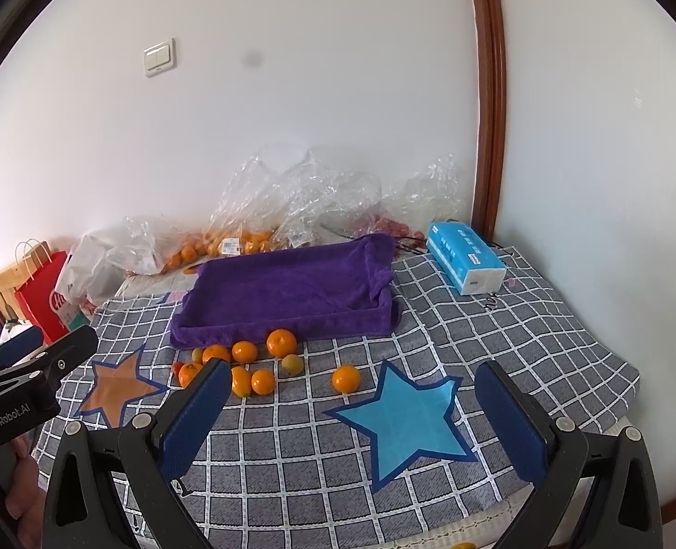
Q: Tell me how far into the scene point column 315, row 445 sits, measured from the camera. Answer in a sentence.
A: The range from the camera to point column 315, row 445 is 0.265 meters.
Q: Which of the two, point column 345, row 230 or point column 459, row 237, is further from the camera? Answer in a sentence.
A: Ranking point column 345, row 230 and point column 459, row 237 by depth, the farther comes out as point column 345, row 230.
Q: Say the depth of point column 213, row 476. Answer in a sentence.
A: The distance from the camera to point column 213, row 476 is 0.232 meters.
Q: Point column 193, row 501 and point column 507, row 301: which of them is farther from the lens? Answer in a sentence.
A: Ranking point column 193, row 501 and point column 507, row 301 by depth, the farther comes out as point column 507, row 301.
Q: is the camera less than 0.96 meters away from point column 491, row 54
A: Yes.
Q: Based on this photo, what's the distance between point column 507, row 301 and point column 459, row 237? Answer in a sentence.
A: The distance separating point column 507, row 301 and point column 459, row 237 is roughly 0.144 meters.
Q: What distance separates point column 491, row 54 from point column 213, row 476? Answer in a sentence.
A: The distance of point column 491, row 54 from point column 213, row 476 is about 0.938 meters.
